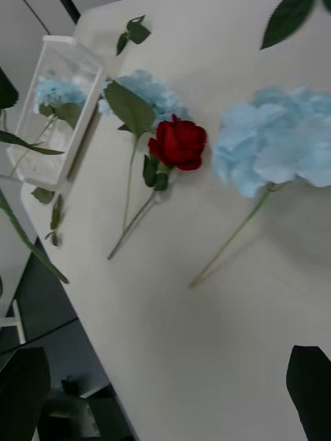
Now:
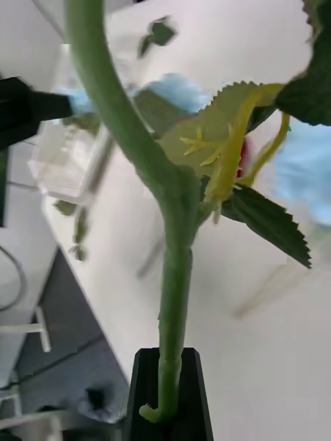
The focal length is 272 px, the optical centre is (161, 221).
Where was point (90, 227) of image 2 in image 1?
[66, 213]
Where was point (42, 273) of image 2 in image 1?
[20, 266]
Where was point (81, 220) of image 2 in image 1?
[58, 208]
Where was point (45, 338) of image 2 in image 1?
[20, 331]
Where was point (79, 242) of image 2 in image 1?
[55, 228]
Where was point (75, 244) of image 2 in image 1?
[51, 231]
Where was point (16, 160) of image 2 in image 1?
out of view
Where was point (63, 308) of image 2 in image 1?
[40, 301]
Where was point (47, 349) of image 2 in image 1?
[22, 342]
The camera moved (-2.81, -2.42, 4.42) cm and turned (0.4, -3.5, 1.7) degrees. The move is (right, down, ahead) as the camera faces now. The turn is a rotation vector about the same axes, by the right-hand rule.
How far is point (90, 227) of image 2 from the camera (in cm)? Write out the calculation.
In image 1: (66, 213)
Lens distortion: small
Without the rotation = (66, 213) rotated by (-0.4, 3.5, -1.7) degrees = (84, 218)
Disparity in y = 218 - 227 = -9 px, too small to triangulate
Estimated depth ≈ 71.2 cm
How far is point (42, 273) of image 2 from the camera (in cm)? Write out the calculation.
In image 1: (20, 266)
Lens distortion: small
Without the rotation = (20, 266) rotated by (-0.4, 3.5, -1.7) degrees = (42, 270)
Disparity in y = 270 - 273 = -3 px, too small to triangulate
Estimated depth ≈ 287.1 cm
